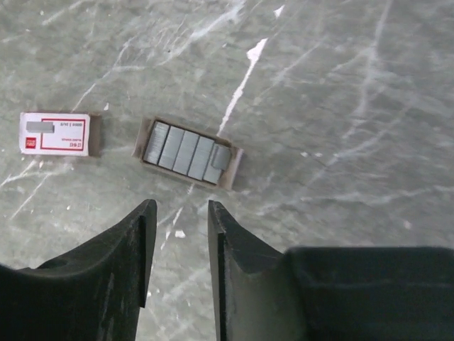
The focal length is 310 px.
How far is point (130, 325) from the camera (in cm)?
10.7
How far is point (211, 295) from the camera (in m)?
0.260
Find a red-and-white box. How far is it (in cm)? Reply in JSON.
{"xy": [55, 134], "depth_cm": 26.5}
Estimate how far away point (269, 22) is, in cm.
25.0
